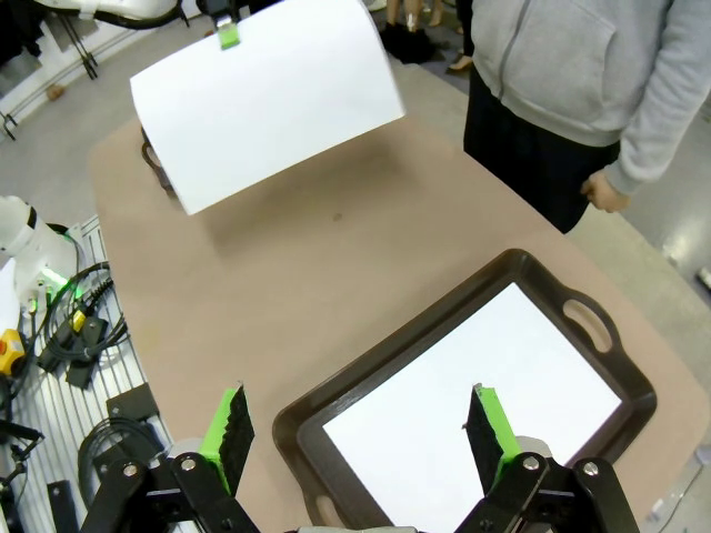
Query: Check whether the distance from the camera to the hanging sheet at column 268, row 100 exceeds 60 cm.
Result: no
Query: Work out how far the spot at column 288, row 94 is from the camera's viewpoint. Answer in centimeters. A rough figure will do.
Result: Approximately 43 cm.
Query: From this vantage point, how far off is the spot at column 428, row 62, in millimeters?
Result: Its depth is about 2275 mm.
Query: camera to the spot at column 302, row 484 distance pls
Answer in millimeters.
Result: The depth is 389 mm.
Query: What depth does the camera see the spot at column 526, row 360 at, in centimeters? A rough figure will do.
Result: Maybe 44 cm.
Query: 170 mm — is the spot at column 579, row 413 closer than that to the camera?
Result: no
